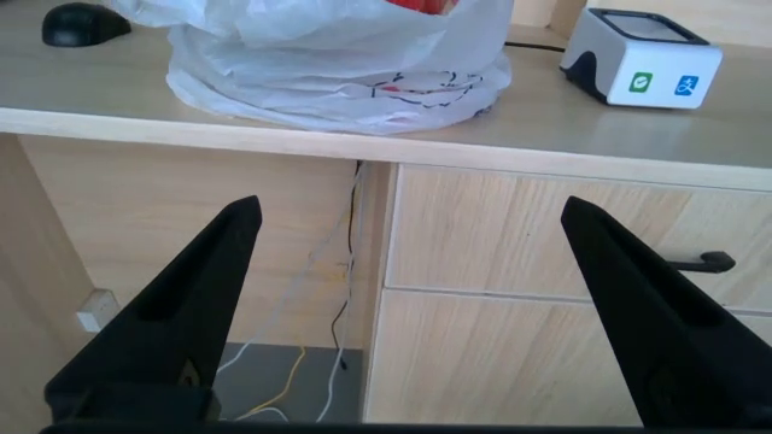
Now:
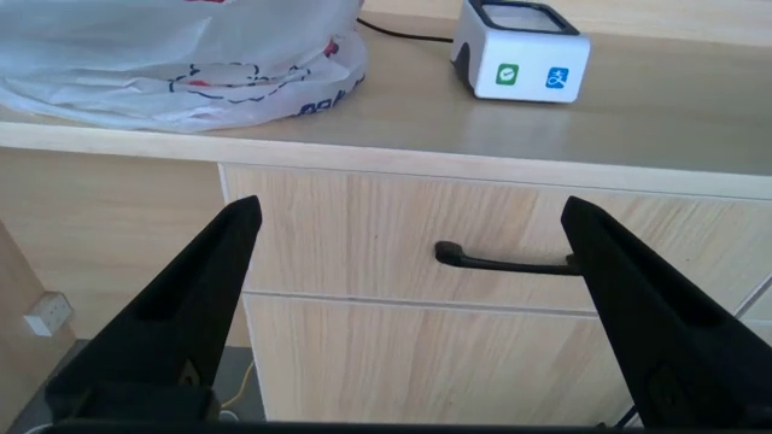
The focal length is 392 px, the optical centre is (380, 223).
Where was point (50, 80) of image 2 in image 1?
[271, 86]
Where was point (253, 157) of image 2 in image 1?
[439, 159]
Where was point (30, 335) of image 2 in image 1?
[81, 331]
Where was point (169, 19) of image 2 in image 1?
[408, 31]
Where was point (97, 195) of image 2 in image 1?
[160, 196]
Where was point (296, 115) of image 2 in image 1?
[469, 119]
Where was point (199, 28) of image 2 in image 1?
[430, 39]
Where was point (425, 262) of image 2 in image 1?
[566, 259]
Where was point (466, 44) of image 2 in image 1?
[589, 52]
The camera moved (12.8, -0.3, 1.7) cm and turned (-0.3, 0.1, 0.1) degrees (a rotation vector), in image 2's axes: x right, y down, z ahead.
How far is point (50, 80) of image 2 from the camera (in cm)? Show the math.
In image 1: (271, 86)
Lens distortion: small
Corrected for the turn = (271, 86) rotated by (0.3, -0.1, -0.1) degrees = (270, 84)
Shift in x = 270 - 50 = 220 px
Pixels from centre = 270 - 380 = -110 px
Depth = (focal length · move right - pixels from centre · move ahead) / shift = (392 · 12.8 - (-110) · 1.7) / 220 = (5017.6 - (-187)) / 220 = 5204.6 / 220 = 23.7 cm
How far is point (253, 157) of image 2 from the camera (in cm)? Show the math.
In image 1: (439, 159)
Lens distortion: small
Corrected for the turn = (439, 159) rotated by (0.3, -0.1, -0.1) degrees = (438, 157)
Shift in x = 438 - 253 = 185 px
Pixels from centre = 438 - 380 = 58 px
Depth = (focal length · move right - pixels from centre · move ahead) / shift = (392 · 12.8 - 58 · 1.7) / 185 = (5017.6 - 98.6) / 185 = 4919 / 185 = 26.6 cm
